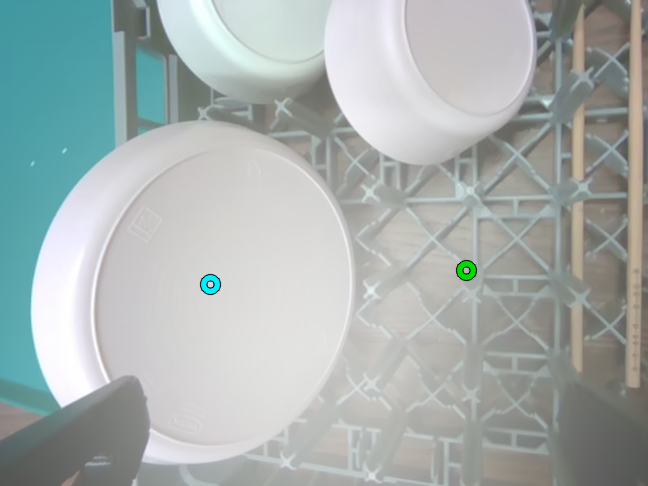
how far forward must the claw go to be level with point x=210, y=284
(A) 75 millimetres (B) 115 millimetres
(B)
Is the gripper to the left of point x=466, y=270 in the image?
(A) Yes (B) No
(A)
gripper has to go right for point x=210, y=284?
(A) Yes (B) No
(B)
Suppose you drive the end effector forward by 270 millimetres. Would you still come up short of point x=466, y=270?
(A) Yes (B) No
(B)
